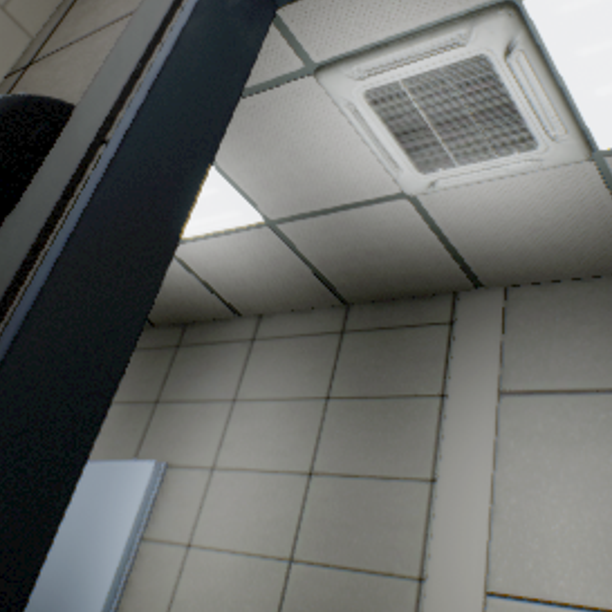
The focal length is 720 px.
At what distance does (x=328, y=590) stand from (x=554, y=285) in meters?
2.12

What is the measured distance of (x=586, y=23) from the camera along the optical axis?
283cm

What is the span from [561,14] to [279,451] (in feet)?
10.6

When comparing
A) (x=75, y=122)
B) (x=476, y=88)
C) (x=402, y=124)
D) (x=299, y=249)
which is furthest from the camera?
(x=299, y=249)

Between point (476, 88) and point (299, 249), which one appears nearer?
point (476, 88)

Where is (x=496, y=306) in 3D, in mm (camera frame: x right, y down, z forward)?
(1150, -44, 4568)

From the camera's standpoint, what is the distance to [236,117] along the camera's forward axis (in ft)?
12.5

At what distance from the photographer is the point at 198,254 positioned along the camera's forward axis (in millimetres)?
5184

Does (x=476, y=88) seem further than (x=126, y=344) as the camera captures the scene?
Yes

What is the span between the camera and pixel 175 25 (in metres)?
1.37

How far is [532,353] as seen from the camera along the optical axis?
170 inches

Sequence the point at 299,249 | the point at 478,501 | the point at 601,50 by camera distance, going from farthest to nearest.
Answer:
1. the point at 299,249
2. the point at 478,501
3. the point at 601,50

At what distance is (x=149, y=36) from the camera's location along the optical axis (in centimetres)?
135

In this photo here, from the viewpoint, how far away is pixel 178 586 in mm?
4860

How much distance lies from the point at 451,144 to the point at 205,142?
241 cm

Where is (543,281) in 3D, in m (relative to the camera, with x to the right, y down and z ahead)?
(1.41, -0.19, 4.46)

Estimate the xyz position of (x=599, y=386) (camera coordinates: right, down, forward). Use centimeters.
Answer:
(151, 37, 401)

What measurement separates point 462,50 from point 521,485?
7.31 feet

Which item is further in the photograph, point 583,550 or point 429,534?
point 429,534

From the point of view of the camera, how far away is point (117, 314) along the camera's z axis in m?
1.17

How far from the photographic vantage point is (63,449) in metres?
1.07

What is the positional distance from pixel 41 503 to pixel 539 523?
10.7 feet

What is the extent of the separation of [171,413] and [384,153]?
294 centimetres
